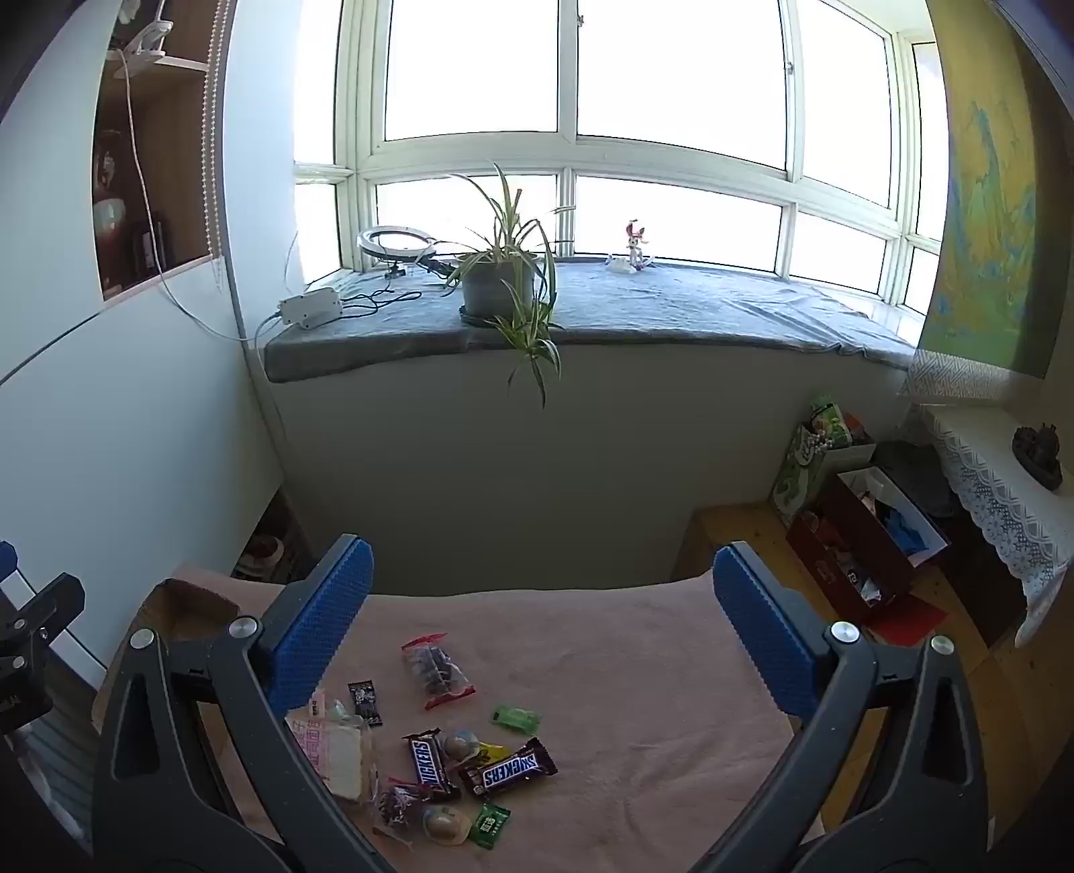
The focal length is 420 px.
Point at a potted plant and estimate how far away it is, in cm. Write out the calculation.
Pixel: (505, 280)
Edge pixels: (461, 289), (555, 283)
Apparent size = √((555 - 461)² + (289 - 283)²) = 94 px
Real size ≈ 16.5 cm
Distance from the camera = focal length × real size / apparent size = 420 × 16.5 / 94 = 73.7 cm
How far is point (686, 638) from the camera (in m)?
0.393
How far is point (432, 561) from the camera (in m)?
0.921
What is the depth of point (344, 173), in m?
1.278
